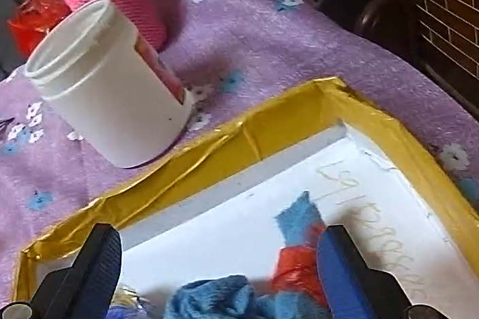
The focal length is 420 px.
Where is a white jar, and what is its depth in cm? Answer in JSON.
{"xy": [95, 71], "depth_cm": 26.1}
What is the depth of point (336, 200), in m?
0.214
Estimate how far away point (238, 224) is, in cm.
23.4
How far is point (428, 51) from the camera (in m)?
1.077
